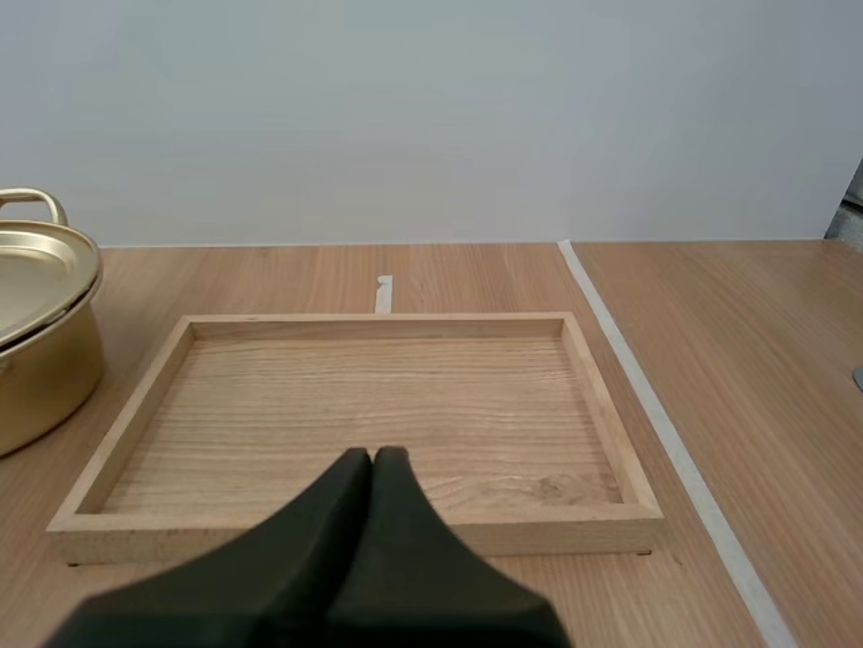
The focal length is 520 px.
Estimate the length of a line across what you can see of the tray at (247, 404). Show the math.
Actual span ≈ 25.9 cm
Edges: (102, 440), (624, 430)
Span in the image = √((624 - 102)² + (440 - 430)²) = 522 px
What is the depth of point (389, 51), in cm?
38.9
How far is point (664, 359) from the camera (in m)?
0.349
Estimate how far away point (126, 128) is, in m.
0.414
